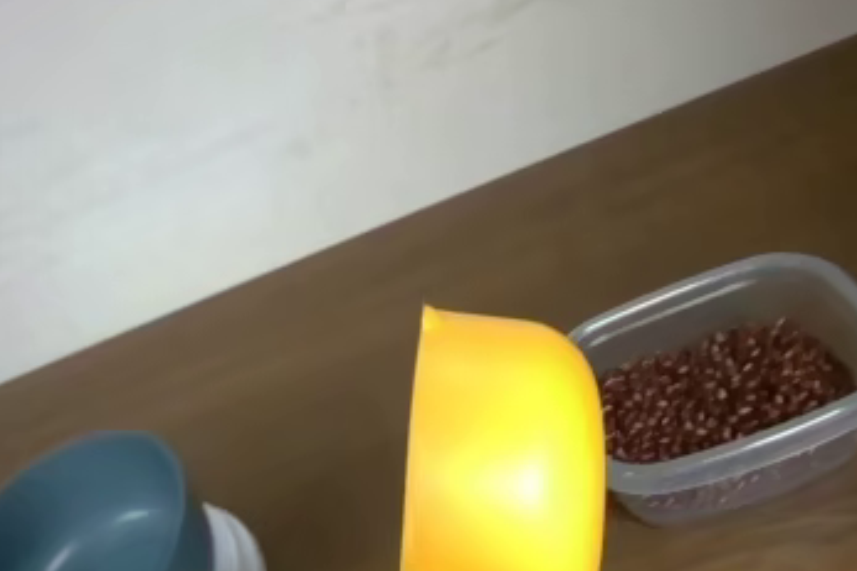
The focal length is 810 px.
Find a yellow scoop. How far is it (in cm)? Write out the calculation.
Pixel: (505, 495)
Opposite edges: (405, 490), (600, 505)
Size in pixels = sqrt((600 - 405)**2 + (505 - 490)**2) = 196 px
Real size ~ 2.8 cm
Distance = focal length * real size / size in pixels = 810 * 2.8 / 196 = 11.6 cm
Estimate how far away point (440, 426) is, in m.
0.112
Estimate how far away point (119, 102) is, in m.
0.611
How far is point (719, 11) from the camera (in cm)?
62.9
